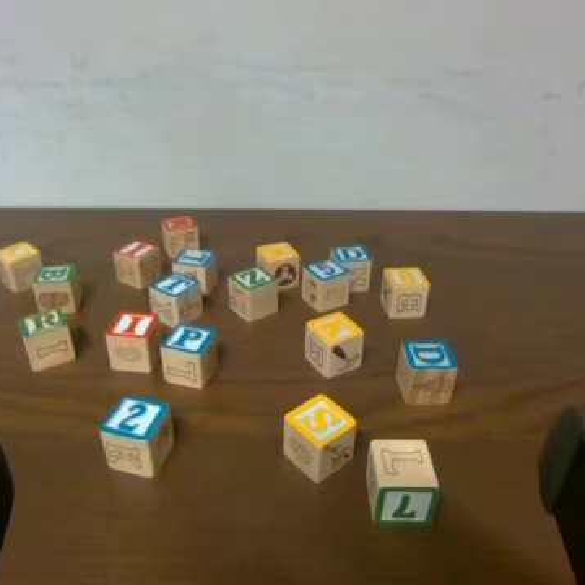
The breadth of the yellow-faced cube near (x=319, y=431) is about 4.1 cm.
